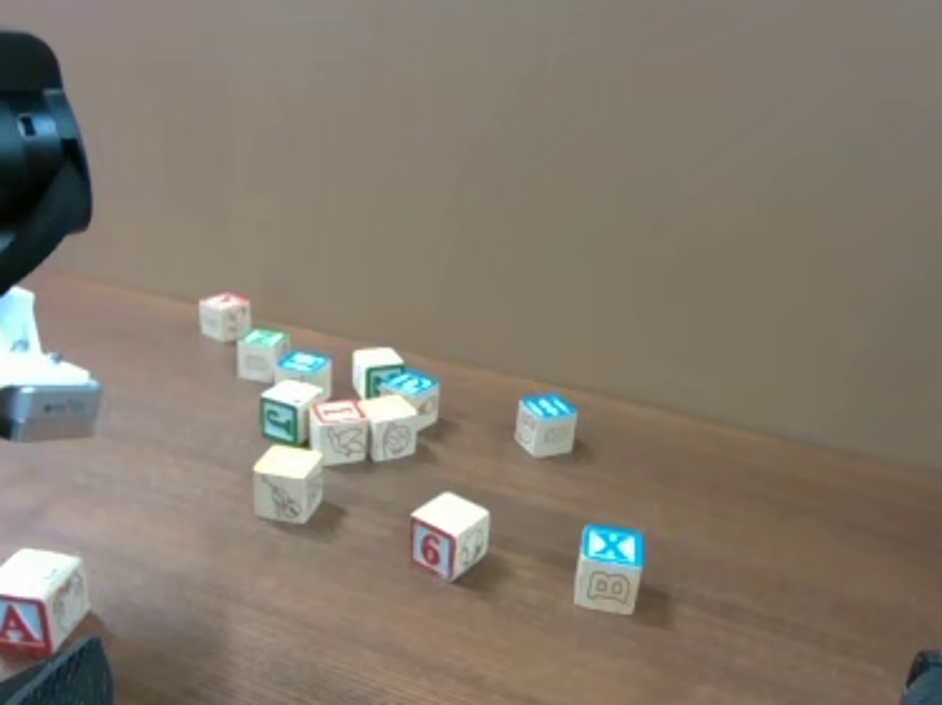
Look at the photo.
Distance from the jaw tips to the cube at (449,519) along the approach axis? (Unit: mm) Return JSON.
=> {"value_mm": 277}
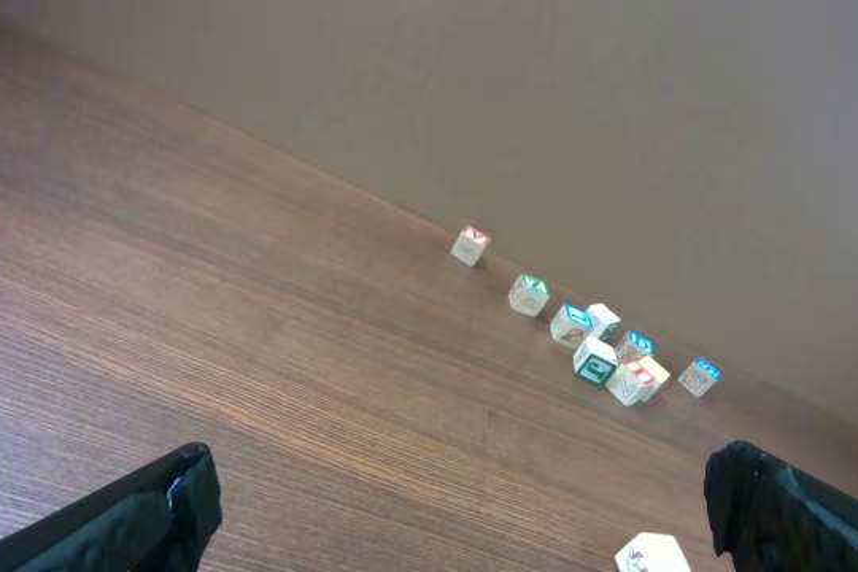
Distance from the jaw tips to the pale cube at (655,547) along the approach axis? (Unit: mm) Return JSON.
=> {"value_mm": 138}
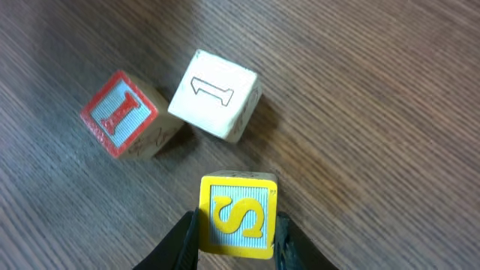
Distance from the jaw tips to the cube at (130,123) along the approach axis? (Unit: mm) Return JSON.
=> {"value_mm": 26}
